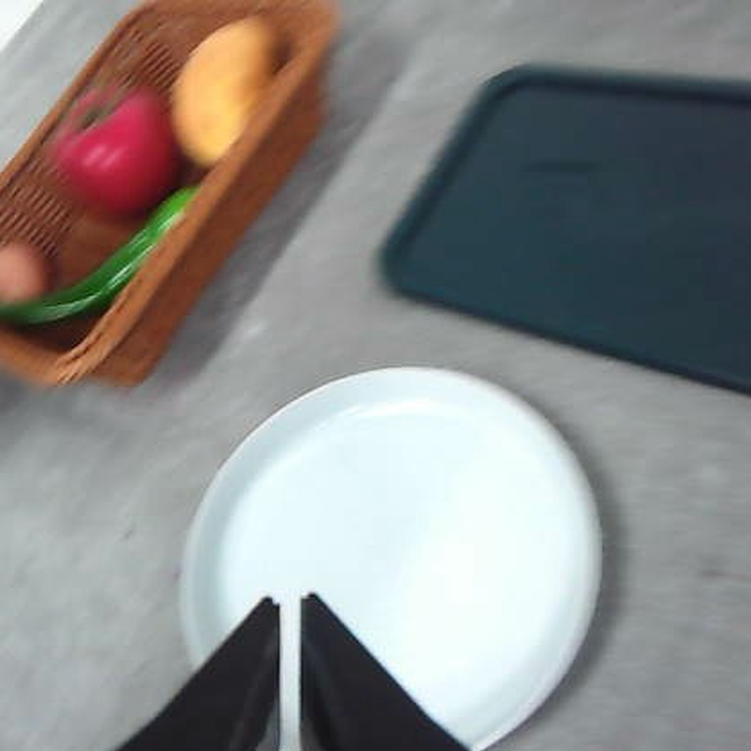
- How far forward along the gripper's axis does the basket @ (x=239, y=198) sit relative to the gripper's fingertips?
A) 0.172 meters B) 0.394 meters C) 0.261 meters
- B
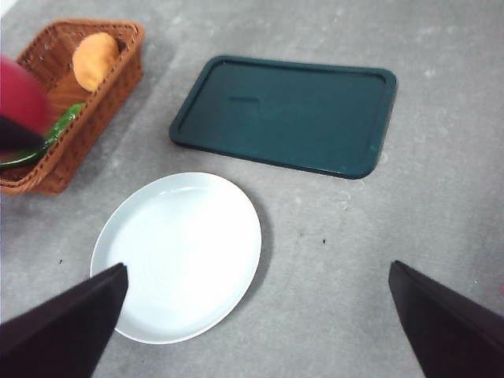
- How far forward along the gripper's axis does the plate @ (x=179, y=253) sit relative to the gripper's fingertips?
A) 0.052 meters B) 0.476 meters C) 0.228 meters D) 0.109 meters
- C
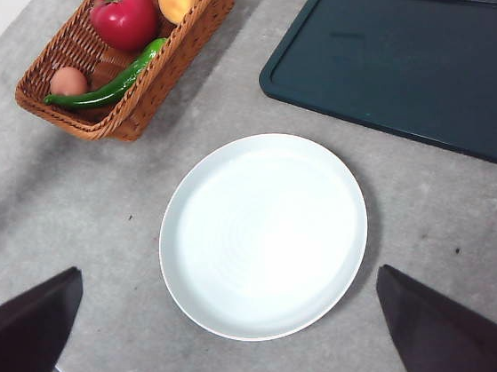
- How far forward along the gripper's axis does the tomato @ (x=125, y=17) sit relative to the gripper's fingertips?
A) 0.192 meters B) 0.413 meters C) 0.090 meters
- B
